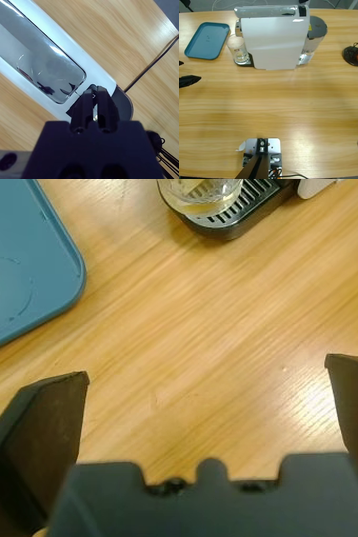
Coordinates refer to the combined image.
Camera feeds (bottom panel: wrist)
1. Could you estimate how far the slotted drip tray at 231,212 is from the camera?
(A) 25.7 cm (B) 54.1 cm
(A) 25.7 cm
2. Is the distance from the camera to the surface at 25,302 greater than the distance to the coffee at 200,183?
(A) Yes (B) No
(A) Yes
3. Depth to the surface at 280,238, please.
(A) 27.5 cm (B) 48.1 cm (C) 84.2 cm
(A) 27.5 cm
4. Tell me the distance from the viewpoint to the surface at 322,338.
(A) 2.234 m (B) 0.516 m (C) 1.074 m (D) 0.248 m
(D) 0.248 m
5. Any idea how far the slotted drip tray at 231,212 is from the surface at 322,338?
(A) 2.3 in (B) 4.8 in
(B) 4.8 in
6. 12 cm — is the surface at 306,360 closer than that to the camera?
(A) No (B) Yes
(A) No
